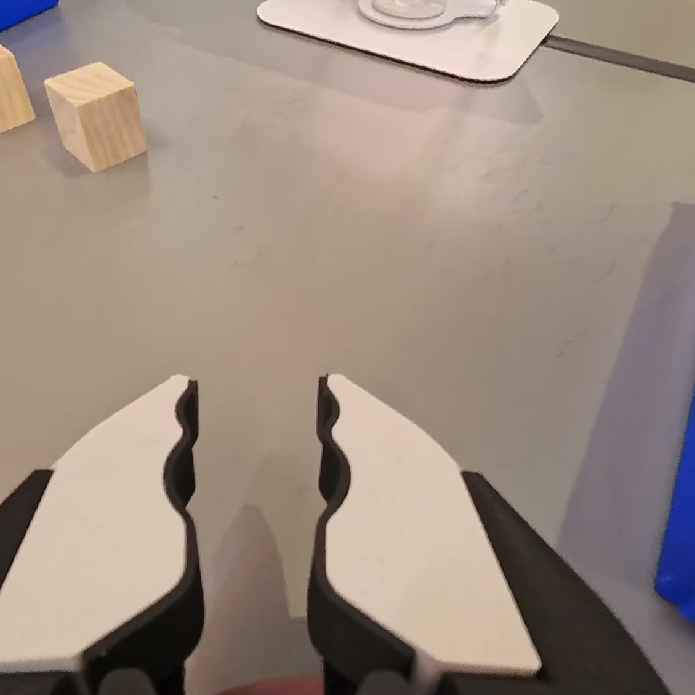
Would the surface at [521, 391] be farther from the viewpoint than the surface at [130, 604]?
Yes.
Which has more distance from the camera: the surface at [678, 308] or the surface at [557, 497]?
The surface at [678, 308].
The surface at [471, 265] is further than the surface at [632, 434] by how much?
~60 mm.
